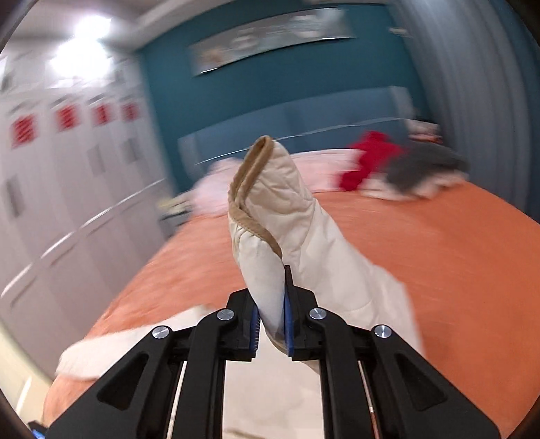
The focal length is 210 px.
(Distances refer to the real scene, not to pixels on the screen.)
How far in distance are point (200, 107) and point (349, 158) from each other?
1371mm

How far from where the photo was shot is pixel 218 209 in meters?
1.331

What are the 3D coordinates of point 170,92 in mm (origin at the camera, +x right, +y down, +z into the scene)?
(-982, -1244, 1650)

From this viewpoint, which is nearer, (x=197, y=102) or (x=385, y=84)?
(x=385, y=84)

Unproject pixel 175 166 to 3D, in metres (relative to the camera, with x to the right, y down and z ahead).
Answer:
(-0.939, -0.531, 1.935)

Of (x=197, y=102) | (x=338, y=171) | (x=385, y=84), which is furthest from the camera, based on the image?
(x=197, y=102)

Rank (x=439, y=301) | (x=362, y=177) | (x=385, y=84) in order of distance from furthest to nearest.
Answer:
(x=385, y=84) > (x=362, y=177) > (x=439, y=301)

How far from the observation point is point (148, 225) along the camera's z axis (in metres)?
1.657

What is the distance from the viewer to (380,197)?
884mm

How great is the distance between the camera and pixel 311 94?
149.5 centimetres

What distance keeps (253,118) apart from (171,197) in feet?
3.784

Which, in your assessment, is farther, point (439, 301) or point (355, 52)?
point (355, 52)

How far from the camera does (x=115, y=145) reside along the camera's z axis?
52.16 inches

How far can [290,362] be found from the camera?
0.314m

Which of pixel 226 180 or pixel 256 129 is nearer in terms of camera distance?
pixel 226 180

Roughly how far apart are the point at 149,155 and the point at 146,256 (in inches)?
37.71

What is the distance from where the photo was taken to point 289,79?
58.07 inches

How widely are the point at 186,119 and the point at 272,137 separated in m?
0.874

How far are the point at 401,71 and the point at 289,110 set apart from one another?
1.125 metres

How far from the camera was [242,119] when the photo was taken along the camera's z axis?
158.5 centimetres

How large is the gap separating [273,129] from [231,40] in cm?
100.0

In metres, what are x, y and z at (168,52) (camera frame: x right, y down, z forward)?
(-1.029, -1.694, 1.479)

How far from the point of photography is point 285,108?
151.1 cm
